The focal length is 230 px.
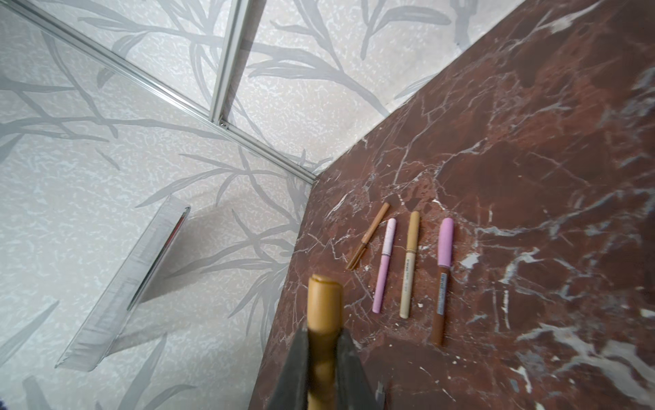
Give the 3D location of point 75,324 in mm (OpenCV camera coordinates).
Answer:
(-540, 244, 508)

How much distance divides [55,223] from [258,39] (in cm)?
61.9

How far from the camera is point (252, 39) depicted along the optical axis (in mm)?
542

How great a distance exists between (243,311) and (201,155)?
0.473m

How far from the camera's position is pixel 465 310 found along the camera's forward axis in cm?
24.2

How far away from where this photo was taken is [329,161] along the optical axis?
2.702 feet

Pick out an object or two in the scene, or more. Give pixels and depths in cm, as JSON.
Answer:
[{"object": "pink cap", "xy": [446, 243], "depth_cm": 28.1}]

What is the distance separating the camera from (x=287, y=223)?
0.830 metres

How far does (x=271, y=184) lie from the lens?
84.2cm

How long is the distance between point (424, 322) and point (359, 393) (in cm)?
25.7

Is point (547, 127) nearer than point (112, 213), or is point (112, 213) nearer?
point (547, 127)

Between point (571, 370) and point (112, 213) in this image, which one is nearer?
point (571, 370)

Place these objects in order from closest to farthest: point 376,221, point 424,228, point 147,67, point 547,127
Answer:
1. point 547,127
2. point 424,228
3. point 376,221
4. point 147,67

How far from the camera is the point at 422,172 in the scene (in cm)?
38.2

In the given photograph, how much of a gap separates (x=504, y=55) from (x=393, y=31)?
211 mm

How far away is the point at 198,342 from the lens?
24.03 inches

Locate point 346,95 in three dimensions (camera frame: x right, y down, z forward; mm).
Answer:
(70, -271, 598)

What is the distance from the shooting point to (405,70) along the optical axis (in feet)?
1.674
